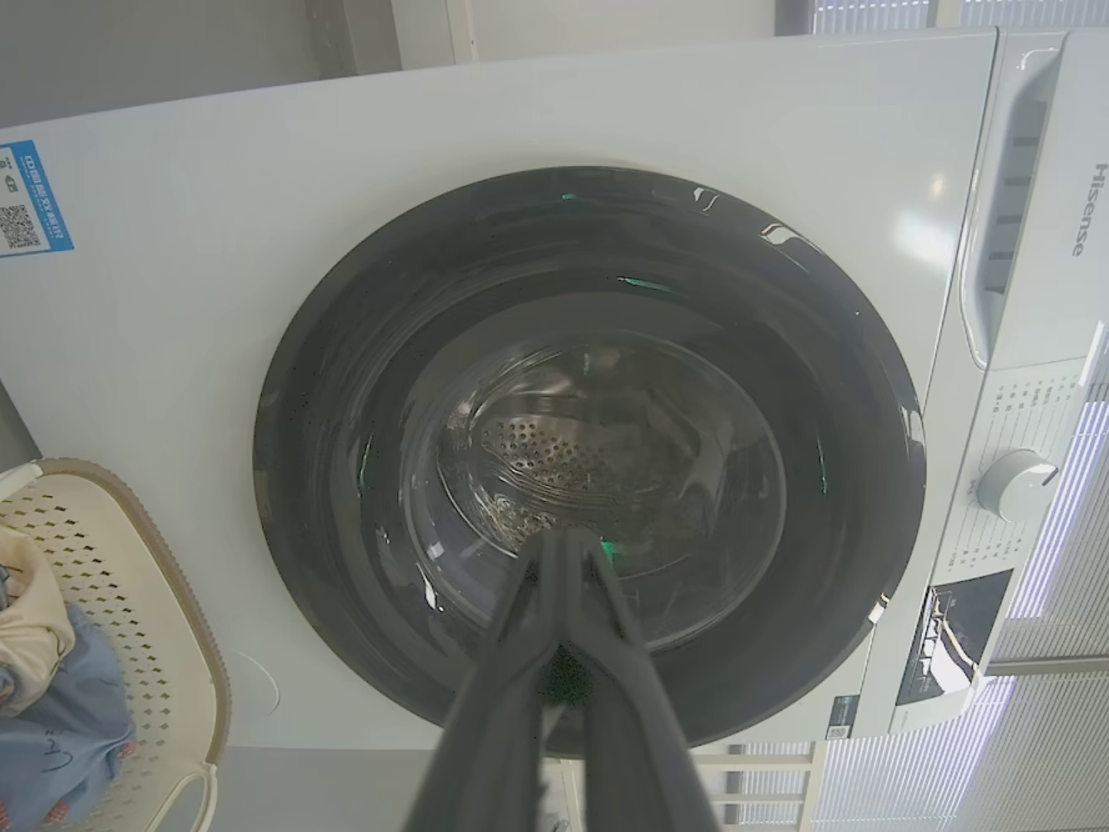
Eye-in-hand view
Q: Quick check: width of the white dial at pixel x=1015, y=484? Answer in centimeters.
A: 4.8
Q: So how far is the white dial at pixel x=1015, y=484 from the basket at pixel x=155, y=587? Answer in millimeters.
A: 633
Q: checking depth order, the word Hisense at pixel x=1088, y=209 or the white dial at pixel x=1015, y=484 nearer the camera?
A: word Hisense
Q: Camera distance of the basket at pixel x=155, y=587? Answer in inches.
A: 18.1
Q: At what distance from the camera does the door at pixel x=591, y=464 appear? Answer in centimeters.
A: 49.0
